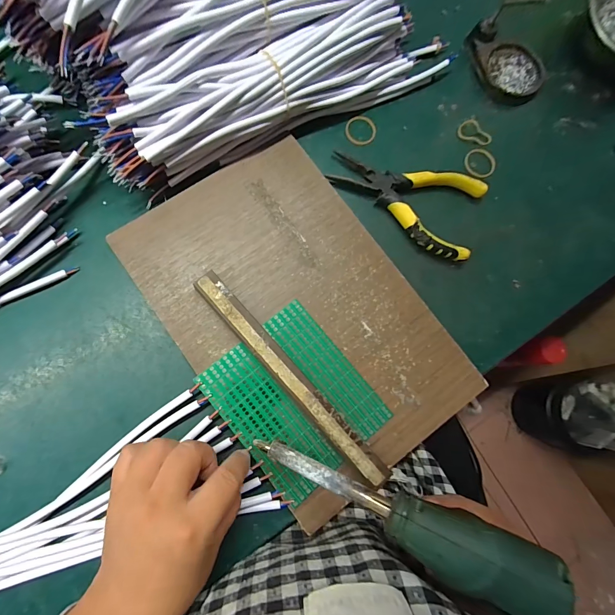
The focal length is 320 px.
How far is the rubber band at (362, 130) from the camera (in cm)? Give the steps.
Edge pixels: (344, 131), (377, 131)
Physical span across the view ~ 3.3 cm
Span in the image = 377 - 344 = 33 px
Depth = focal length * physical span / span in the image = 320 * 3.3 / 33 = 32.0 cm
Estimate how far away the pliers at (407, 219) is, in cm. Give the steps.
Edge pixels: (333, 152), (486, 193)
Physical span across the view ~ 14.9 cm
Span in the image = sqrt((486 - 333)**2 + (193 - 152)**2) = 158 px
Depth = focal length * physical span / span in the image = 320 * 14.9 / 158 = 30.2 cm
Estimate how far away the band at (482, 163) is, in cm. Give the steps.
Edge pixels: (463, 163), (496, 163)
Physical span across the view ~ 3.4 cm
Span in the image = 496 - 463 = 33 px
Depth = focal length * physical span / span in the image = 320 * 3.4 / 33 = 33.0 cm
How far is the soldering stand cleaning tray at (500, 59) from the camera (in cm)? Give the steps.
Edge pixels: (466, 37), (537, 93)
Physical span across the view ~ 9.7 cm
Span in the image = sqrt((537 - 466)**2 + (93 - 37)**2) = 90 px
Depth = focal length * physical span / span in the image = 320 * 9.7 / 90 = 34.5 cm
